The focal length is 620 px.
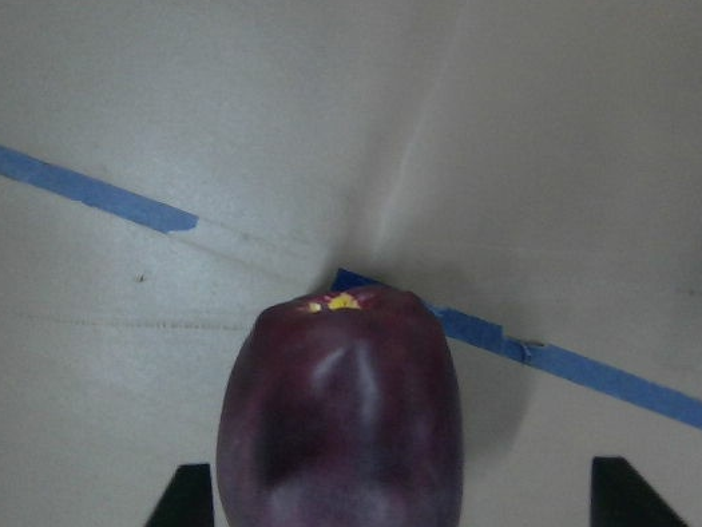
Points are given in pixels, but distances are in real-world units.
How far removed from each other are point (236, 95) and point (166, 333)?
0.290 ft

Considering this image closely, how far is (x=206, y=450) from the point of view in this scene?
23.6 centimetres

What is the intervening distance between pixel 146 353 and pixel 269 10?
0.127 m

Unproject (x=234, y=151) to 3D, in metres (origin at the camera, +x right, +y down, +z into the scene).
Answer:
(-0.038, -0.037, 0.204)

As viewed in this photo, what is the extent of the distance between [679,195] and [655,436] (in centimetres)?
8.3

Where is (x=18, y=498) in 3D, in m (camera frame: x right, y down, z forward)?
(-0.135, 0.095, 0.253)

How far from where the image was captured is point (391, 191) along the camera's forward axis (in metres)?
0.201

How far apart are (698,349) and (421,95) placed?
0.402 feet

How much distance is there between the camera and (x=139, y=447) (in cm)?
23.9

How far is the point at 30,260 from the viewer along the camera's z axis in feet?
0.733

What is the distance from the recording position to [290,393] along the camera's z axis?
15.6 centimetres

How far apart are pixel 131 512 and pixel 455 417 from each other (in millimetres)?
149

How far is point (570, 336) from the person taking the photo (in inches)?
8.16

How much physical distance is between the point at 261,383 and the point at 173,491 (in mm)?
36

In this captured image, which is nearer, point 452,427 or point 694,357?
point 452,427

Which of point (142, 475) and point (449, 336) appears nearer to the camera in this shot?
point (449, 336)

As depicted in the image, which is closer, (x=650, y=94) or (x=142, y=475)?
(x=650, y=94)

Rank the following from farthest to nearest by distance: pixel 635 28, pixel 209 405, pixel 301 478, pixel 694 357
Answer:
pixel 209 405 > pixel 694 357 > pixel 635 28 > pixel 301 478

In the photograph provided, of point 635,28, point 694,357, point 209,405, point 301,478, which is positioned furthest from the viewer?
point 209,405

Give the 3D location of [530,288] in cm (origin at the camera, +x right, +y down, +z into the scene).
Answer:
(5.9, 0.8, 20.5)

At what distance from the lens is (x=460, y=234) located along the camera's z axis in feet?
0.664

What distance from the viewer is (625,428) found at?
21.4cm

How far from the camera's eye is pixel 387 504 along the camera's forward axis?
15.8 centimetres
